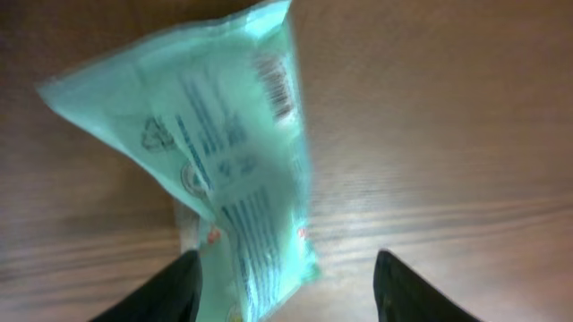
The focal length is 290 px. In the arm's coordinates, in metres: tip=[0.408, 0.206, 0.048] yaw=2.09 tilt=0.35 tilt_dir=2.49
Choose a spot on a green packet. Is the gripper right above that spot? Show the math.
Green packet: pixel (188, 101)
Where the gripper would land: (250, 202)
Offset right in the picture ≈ -0.025 m
Offset up in the picture ≈ 0.053 m
Picture right, in the arm's axes = (cos(yaw), sin(yaw)) = (cos(2.09), sin(2.09)) = (-0.496, 0.868)
Picture up, in the arm's axes = (-sin(yaw), cos(yaw)) = (-0.868, -0.496)
Move = offset right × picture right + offset up × picture up = -0.025 × (-0.496, 0.868) + 0.053 × (-0.868, -0.496) = (-0.034, -0.048) m
Goal = tip + move = (0.408, 0.206) + (-0.034, -0.048) = (0.374, 0.158) m
Length of the move = √((-0.034)² + (-0.048)²) = 0.059 m
Lined up (within 0.02 m)? 0.059 ≥ 0.02, so no
